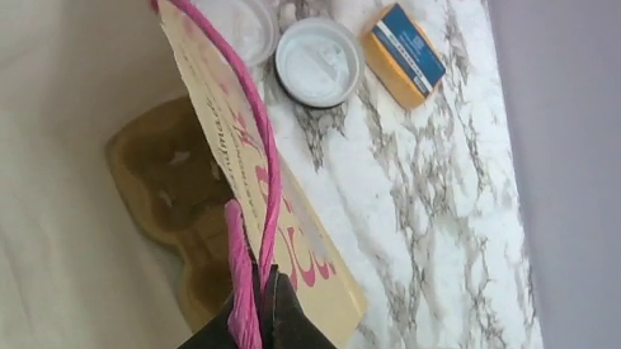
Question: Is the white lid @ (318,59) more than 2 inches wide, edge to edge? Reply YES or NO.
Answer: YES

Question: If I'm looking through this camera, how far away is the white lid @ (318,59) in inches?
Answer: 20.3 inches

